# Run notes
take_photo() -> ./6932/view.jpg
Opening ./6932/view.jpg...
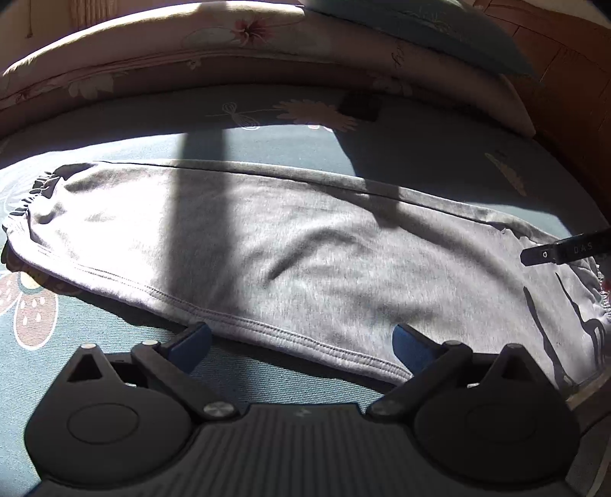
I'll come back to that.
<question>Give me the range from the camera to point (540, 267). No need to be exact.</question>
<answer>11 inches.</answer>
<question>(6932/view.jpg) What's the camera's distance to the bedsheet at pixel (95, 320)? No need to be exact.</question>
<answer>7 inches.</answer>
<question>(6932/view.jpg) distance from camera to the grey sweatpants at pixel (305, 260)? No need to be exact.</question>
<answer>10 inches.</answer>
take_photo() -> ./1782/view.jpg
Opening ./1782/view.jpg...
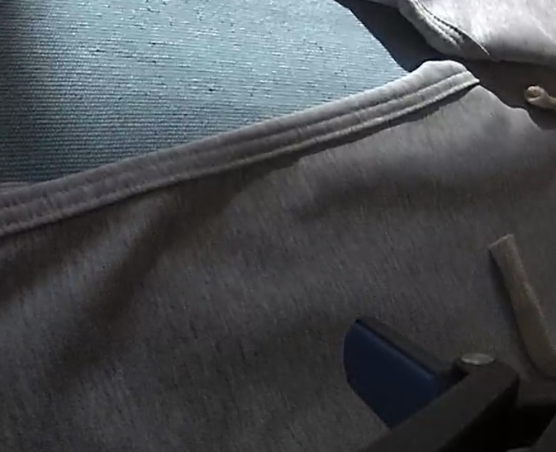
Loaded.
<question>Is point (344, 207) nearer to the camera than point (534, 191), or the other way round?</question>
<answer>Point (344, 207).</answer>
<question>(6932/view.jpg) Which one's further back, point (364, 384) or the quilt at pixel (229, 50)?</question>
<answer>The quilt at pixel (229, 50).</answer>
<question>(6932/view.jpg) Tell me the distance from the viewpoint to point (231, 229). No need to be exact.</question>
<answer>10 inches.</answer>
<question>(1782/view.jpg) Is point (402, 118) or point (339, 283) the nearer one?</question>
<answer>Point (339, 283).</answer>
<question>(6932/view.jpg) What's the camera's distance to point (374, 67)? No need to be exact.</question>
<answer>21 inches.</answer>
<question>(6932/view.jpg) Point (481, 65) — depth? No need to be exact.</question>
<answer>22 inches.</answer>
